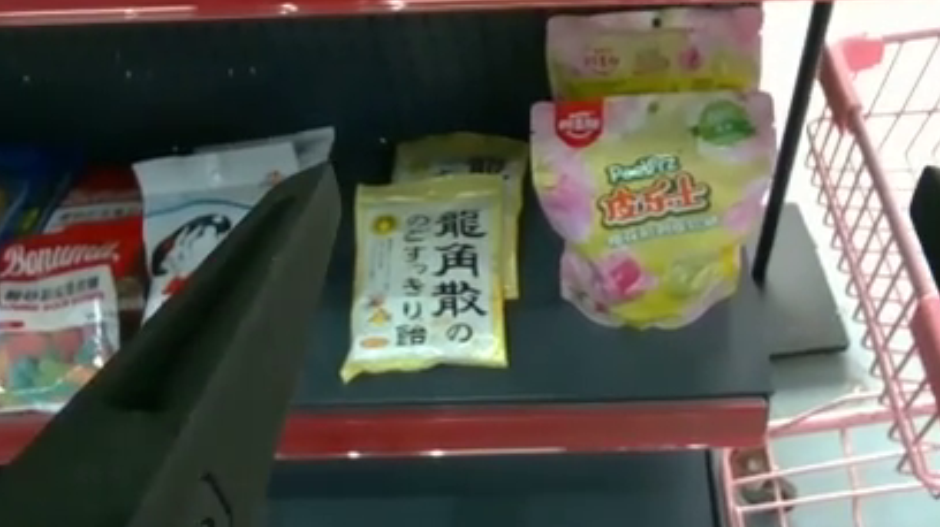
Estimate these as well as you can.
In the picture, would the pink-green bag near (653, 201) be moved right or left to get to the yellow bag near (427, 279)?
left
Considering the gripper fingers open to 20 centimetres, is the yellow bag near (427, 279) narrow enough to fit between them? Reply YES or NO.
YES
